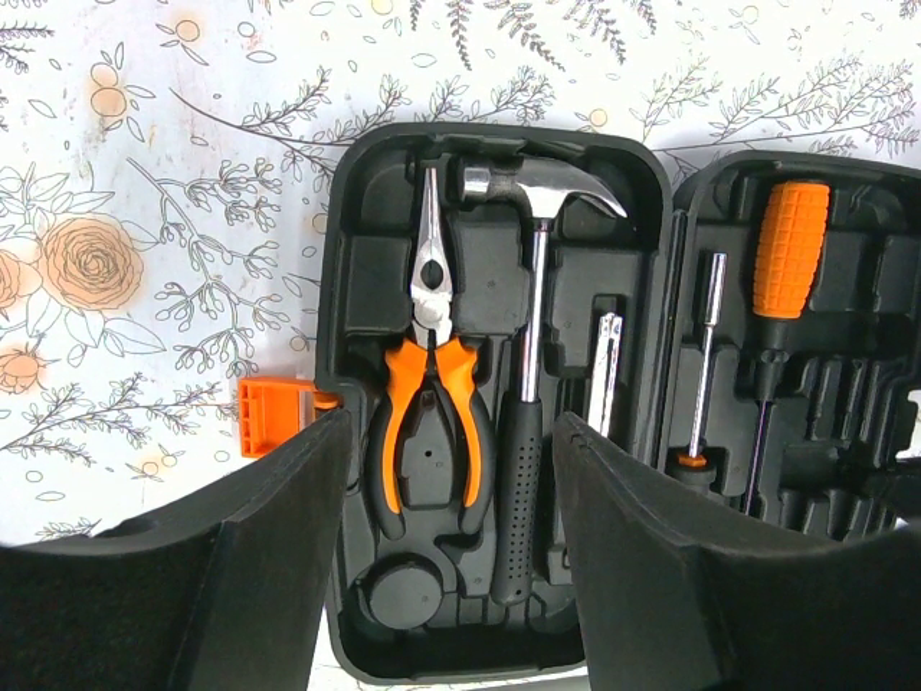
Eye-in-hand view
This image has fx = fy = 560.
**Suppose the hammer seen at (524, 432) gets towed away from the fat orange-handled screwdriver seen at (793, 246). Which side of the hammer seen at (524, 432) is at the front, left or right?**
left

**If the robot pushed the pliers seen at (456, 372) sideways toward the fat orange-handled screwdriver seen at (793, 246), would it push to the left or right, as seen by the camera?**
right

